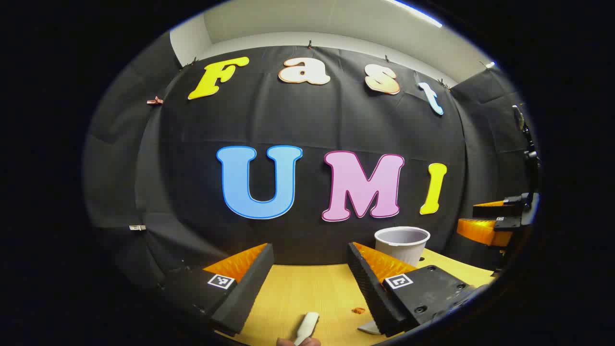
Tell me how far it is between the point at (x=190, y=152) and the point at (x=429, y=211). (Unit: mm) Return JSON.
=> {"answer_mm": 1576}
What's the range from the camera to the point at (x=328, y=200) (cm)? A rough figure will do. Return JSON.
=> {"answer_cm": 73}
